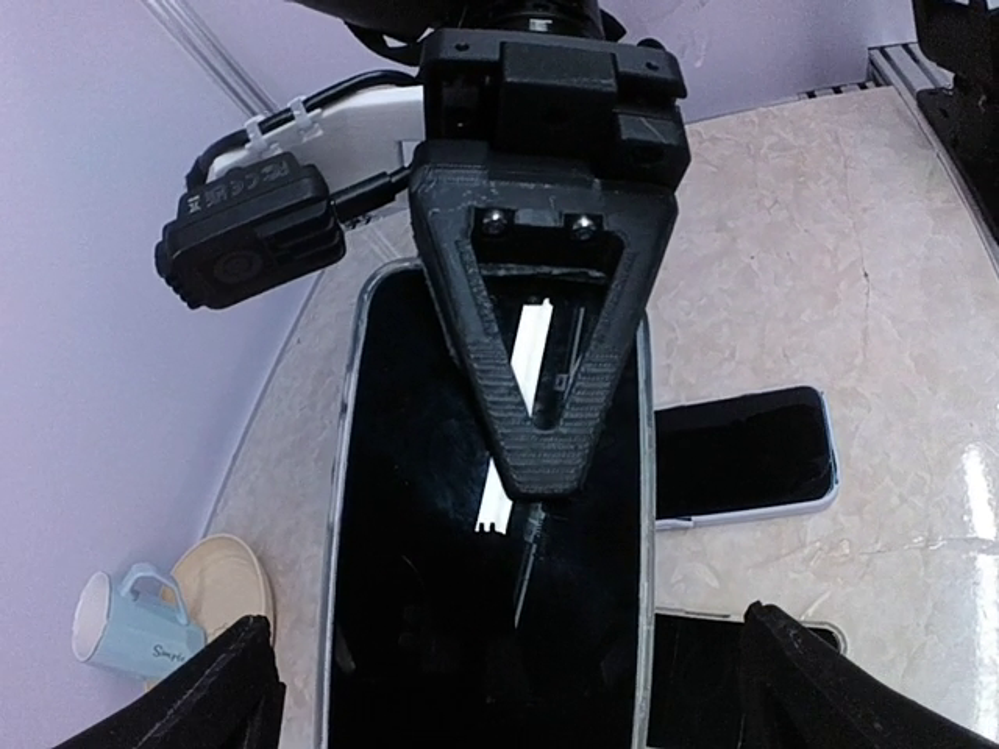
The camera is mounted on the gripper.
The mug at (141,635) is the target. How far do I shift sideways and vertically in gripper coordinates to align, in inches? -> 11.6 left / 10.1 down
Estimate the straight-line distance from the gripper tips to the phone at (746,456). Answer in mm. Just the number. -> 232
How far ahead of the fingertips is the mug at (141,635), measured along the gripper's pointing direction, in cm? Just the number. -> 15.9
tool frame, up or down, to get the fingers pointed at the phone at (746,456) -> down
